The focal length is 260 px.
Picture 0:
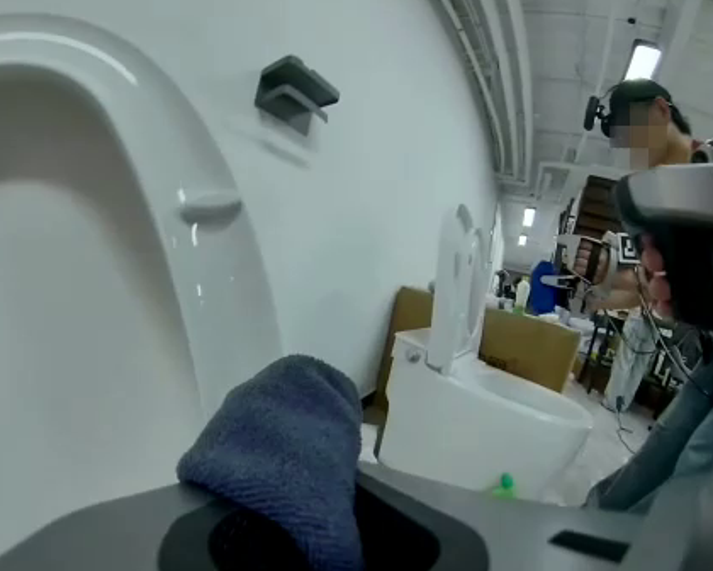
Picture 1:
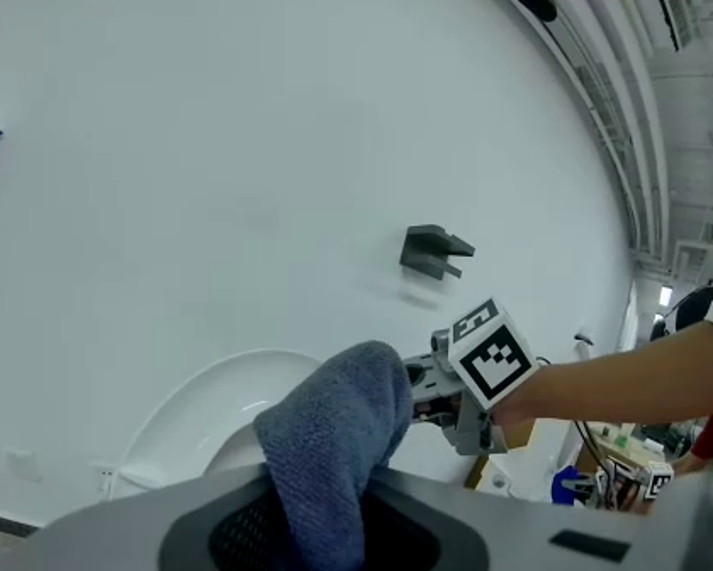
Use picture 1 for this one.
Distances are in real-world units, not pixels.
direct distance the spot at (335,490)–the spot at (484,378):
8in
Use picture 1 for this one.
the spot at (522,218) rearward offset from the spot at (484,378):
29in
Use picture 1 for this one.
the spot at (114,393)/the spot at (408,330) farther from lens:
the spot at (408,330)
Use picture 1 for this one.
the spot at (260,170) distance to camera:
19in
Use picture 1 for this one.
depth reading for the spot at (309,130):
20in
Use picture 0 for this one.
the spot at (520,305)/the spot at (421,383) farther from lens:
the spot at (520,305)
